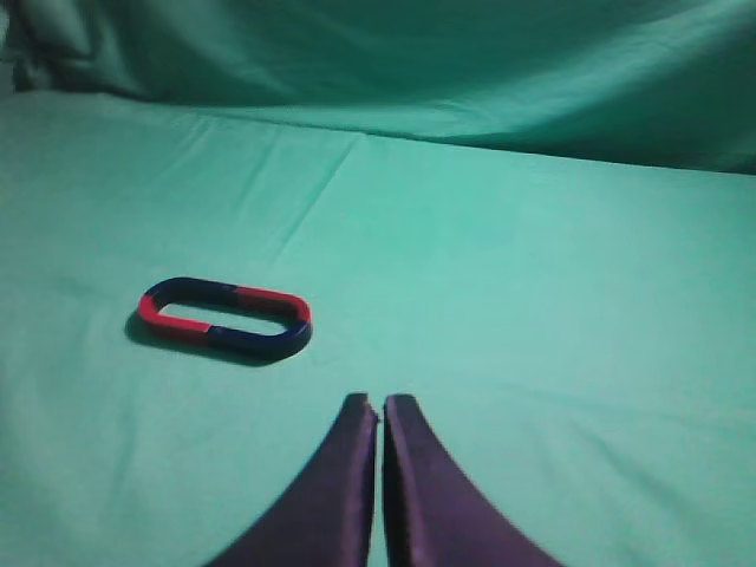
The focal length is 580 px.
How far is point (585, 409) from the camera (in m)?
0.424
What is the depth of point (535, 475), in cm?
38.9
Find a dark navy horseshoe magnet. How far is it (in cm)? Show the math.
Position in the image: (287, 307)
Endpoints: (141, 299), (311, 333)
Size in the image = sqrt((311 - 141)^2 + (333 - 299)^2) = 173 px
Real size ≈ 15.4 cm
Depth = focal length * real size / size in the image = 580 * 15.4 / 173 = 51.6 cm
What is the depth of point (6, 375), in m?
0.466
